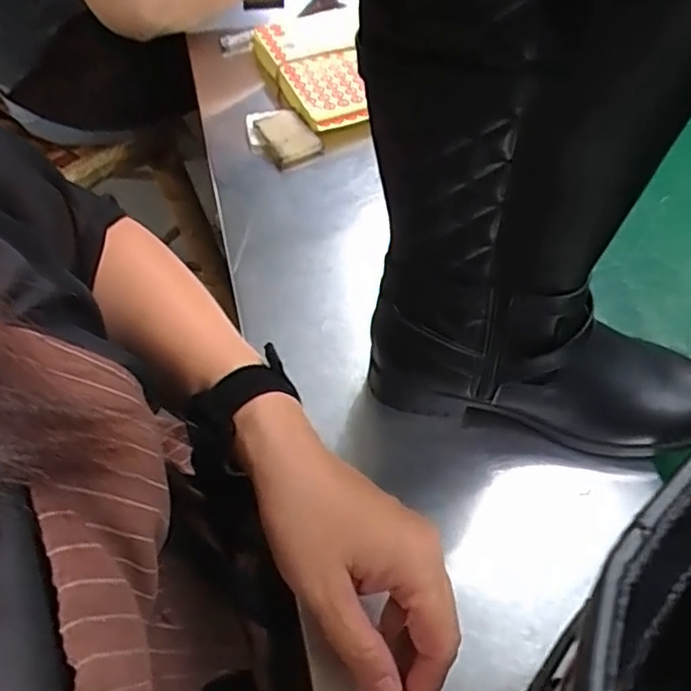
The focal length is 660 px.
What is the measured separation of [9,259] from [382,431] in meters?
0.275

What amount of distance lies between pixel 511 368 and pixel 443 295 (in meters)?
0.063

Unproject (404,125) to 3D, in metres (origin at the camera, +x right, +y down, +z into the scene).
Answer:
(0.025, -0.094, 0.281)

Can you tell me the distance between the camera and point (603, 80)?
231 millimetres

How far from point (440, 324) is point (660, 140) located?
15.8 centimetres

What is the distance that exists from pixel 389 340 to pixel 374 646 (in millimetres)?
188

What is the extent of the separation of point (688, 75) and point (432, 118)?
0.094 meters

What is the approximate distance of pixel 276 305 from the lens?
0.514 m

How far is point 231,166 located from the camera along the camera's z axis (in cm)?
62.1

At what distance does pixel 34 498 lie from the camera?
211 millimetres

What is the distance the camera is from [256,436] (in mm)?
314

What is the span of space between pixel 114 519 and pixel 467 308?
21.8cm

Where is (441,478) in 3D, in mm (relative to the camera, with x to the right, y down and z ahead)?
(66, 91, 447)

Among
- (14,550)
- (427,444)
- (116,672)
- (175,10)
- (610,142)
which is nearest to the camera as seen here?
(14,550)

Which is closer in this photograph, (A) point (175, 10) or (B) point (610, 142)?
(B) point (610, 142)

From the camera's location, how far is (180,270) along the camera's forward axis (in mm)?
407

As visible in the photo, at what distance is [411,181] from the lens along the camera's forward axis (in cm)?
31.0

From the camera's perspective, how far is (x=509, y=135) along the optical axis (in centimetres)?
26.7

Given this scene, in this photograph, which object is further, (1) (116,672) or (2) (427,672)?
(2) (427,672)

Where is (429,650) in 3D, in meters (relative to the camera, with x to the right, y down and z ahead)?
(0.036, 0.131, 0.282)

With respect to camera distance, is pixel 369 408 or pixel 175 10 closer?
pixel 369 408

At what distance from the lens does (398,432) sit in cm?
45.8

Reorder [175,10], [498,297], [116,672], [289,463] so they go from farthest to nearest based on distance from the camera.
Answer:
[175,10], [498,297], [289,463], [116,672]
